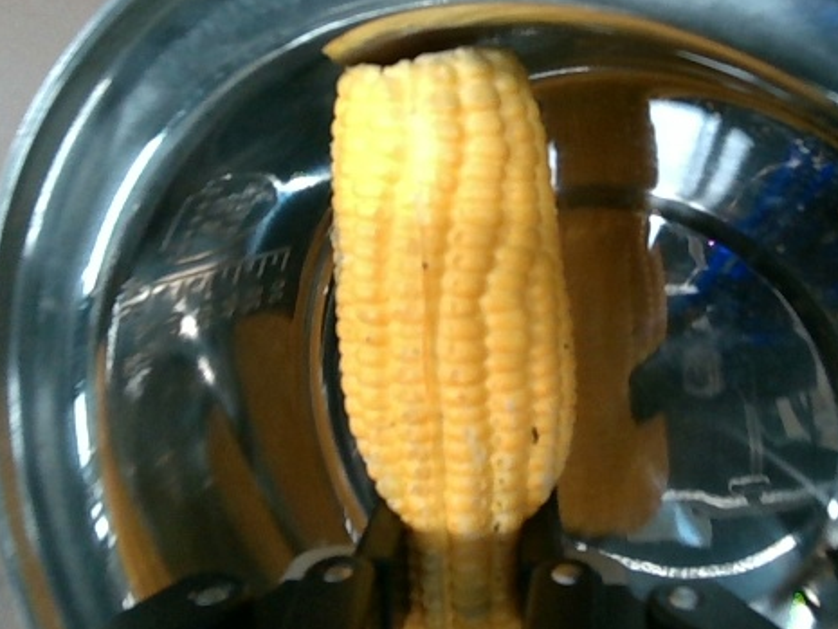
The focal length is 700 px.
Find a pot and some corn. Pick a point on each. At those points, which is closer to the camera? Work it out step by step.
Pot: at (826, 105), depth ~ 9.9 cm
Corn: at (456, 364), depth ~ 12.6 cm
Depths: 9.9 < 12.6
Answer: pot
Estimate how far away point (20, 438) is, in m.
0.153
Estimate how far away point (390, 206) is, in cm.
12.2
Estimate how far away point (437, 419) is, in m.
0.128
